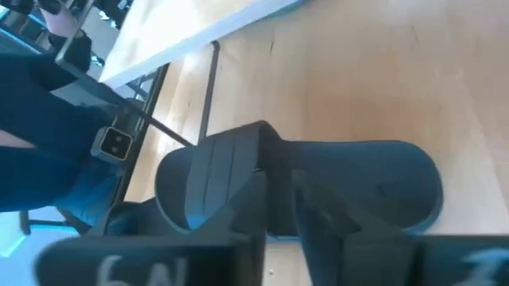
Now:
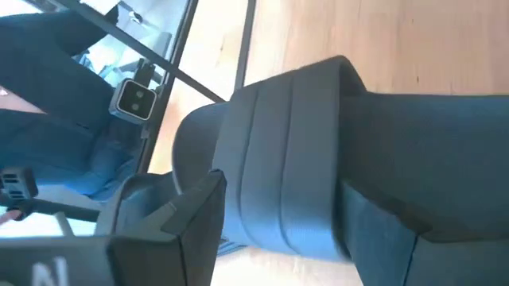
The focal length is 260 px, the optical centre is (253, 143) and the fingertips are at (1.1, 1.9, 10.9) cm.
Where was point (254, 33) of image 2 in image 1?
[214, 95]
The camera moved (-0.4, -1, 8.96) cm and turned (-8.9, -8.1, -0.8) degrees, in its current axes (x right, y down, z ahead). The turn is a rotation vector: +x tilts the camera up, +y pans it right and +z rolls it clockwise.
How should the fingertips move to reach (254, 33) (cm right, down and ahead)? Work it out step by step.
Same point in image 1: (214, 95)
Lens distortion: small
Corrected for the turn = (214, 95) rotated by (8.9, 8.1, 0.8) degrees = (251, 52)
Parallax in y = 52 - 33 = 19 px
Pixels from centre = 52 - 143 = -91 px
Depth = (focal length * move down - pixels from centre * move ahead) / parallax = (260 * (-1) - (-91) * 8.96) / 19 = (-260 - (-815.36)) / 19 = 555.36 / 19 = 29.2 cm
Right of the camera = (x - centre x) * depth / focal length = (254 - 253) * 29.2 / 260 = 0.1 cm
Down from the camera = (y - centre y) * depth / focal length = (33 - 143) * 29.2 / 260 = -12.4 cm
Offset = (right, down, depth) - fingertips = (0.1, -12.4, 29.2) - (1.1, 1.9, 10.9) = (-1.0, -14.3, 18.3) cm
If I closed now, would that point be between the fingertips? no
